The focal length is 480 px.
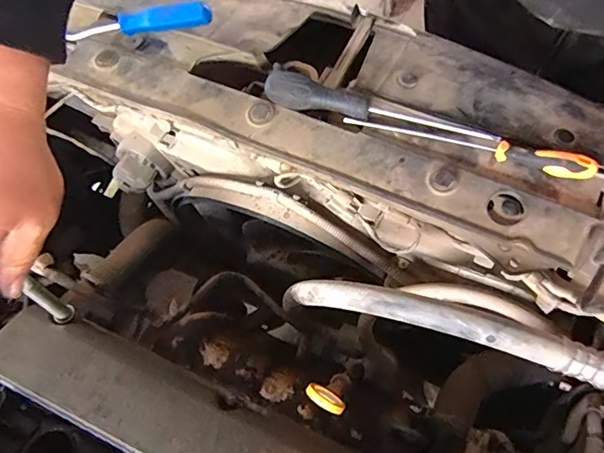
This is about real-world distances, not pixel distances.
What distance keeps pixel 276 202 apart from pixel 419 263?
0.584ft

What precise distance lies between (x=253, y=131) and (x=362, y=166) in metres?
0.116

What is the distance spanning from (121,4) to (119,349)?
15.47 inches

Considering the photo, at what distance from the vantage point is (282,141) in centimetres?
46.9

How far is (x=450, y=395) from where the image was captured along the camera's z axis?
582mm

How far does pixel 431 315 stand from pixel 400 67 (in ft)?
0.861

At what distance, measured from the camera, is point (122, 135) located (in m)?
0.642

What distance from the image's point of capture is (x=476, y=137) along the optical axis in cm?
44.0

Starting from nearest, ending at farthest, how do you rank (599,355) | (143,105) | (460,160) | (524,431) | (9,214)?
1. (9,214)
2. (599,355)
3. (460,160)
4. (143,105)
5. (524,431)

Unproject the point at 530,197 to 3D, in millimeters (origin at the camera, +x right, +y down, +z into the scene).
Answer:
(201, -25, 411)

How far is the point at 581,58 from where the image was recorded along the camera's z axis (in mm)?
564

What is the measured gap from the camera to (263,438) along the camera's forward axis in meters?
0.376

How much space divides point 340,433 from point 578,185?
33.7cm

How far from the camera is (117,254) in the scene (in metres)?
0.626

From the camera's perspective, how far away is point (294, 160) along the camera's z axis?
0.462 meters

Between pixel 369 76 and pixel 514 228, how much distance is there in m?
0.208

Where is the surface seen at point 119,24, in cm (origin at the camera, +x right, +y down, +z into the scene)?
(-19.8, -22.0, 53.9)

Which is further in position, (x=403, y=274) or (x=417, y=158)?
(x=403, y=274)

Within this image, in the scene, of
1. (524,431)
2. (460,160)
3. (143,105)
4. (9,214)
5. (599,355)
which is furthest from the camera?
(524,431)

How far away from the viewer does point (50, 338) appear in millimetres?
424

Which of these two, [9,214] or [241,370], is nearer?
[9,214]

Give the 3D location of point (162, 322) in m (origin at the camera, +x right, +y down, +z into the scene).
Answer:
(-0.145, 0.101, 0.514)
